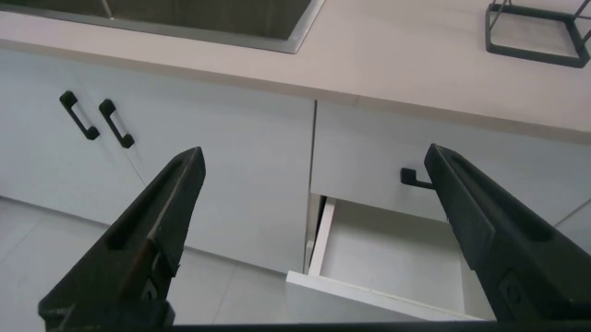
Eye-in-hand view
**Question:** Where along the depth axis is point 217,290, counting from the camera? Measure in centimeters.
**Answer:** 83.5 centimeters, roughly.

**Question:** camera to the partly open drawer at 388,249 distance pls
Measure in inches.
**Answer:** The partly open drawer at 388,249 sits about 25.0 inches away.

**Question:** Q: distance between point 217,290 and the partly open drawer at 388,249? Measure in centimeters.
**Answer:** approx 49.0 centimeters

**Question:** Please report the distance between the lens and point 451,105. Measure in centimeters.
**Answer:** About 30.7 centimeters.

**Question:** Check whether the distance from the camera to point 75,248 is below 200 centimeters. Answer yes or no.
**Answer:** yes

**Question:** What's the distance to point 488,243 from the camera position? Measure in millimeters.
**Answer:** About 86 millimeters.

